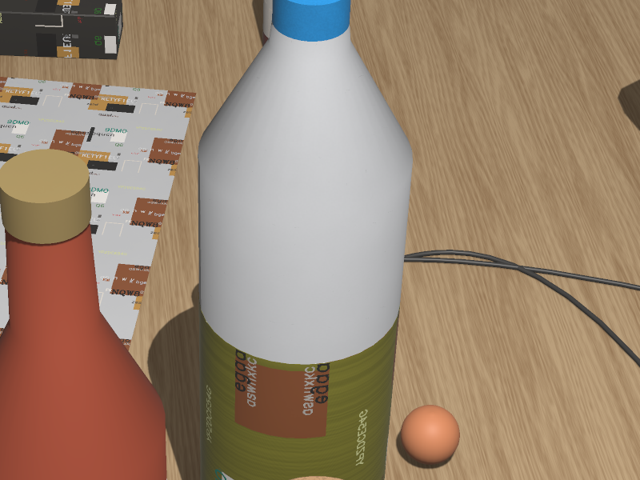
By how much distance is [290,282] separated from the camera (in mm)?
681

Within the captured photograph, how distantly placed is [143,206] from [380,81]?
0.209m

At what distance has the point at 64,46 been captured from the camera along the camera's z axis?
115.8cm

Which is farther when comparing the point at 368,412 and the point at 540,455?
the point at 540,455

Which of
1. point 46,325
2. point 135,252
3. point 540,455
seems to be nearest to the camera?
point 46,325

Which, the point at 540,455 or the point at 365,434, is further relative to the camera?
the point at 540,455

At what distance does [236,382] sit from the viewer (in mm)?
727

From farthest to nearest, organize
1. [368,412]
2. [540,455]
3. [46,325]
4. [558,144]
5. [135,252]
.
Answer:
[558,144], [135,252], [540,455], [368,412], [46,325]

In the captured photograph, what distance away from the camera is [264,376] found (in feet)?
2.349

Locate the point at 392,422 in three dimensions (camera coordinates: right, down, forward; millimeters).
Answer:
(39, 97, 903)

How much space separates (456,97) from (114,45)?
235 millimetres

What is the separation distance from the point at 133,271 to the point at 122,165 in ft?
0.345

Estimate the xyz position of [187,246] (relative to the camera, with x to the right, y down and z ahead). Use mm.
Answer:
(-79, 4, 1011)

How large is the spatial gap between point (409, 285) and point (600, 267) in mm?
117

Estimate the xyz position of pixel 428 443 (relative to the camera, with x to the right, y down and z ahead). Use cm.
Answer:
(5.5, 10.3, 86.0)

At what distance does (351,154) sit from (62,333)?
0.142 m

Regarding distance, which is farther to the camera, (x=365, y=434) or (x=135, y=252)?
(x=135, y=252)

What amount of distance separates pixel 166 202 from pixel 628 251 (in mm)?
283

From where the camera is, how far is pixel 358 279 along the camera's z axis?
2.257ft

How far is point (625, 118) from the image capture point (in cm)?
113.4

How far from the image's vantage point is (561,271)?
39.41 inches

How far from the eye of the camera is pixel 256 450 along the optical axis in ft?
2.445

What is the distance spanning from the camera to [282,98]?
0.653 metres
